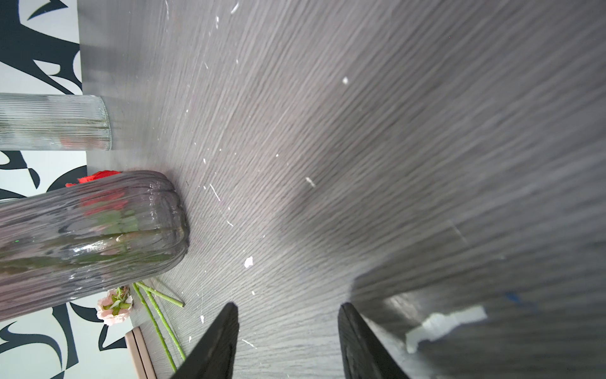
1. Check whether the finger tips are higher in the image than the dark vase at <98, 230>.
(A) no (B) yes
(A) no
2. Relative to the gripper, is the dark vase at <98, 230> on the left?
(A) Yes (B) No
(A) Yes
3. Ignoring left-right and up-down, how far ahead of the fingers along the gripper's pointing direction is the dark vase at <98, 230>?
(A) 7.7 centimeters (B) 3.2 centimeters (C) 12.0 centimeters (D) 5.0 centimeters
(A) 7.7 centimeters
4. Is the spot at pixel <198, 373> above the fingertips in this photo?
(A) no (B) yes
(A) no
